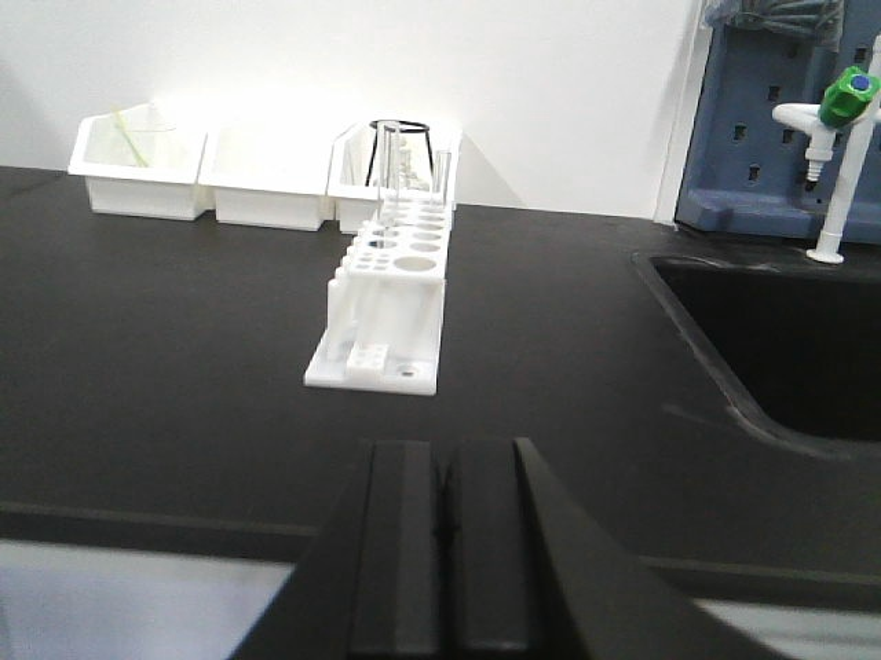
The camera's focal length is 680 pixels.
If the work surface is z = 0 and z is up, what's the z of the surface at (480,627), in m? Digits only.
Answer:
0.198
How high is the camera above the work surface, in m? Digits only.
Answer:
0.261
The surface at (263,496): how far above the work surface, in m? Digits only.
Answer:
0.000
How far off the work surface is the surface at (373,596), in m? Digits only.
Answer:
0.200
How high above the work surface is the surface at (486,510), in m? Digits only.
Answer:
0.196
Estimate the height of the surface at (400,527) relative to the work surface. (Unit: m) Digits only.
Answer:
0.198
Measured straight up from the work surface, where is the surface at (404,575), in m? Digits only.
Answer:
0.199
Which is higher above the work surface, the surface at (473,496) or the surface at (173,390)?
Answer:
surface at (473,496)
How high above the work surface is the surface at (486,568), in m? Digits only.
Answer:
0.197
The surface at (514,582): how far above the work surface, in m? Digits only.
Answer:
0.197
